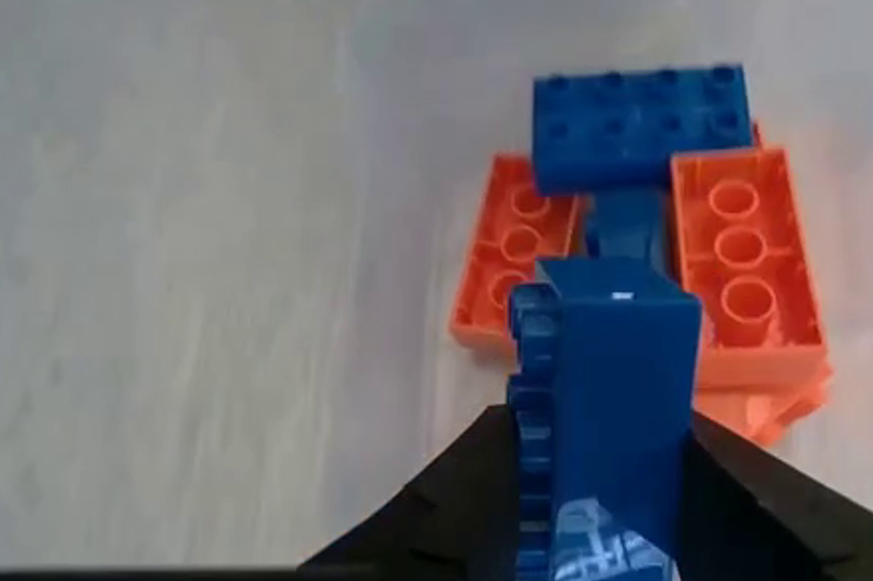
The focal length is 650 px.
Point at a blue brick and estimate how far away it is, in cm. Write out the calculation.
Pixel: (619, 120)
Opposite edges: (533, 136), (750, 121)
Span in the image = √((750 − 533)² + (136 − 121)²) = 218 px
Real span ≈ 6.2 cm
Depth = focal length × real span ÷ span in the image = 650 × 6.2 ÷ 218 = 18.5 cm
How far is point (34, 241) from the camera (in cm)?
26.4
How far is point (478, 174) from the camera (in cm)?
24.7
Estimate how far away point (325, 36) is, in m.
0.279
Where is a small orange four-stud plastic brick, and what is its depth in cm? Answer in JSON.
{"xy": [742, 255], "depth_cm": 17.2}
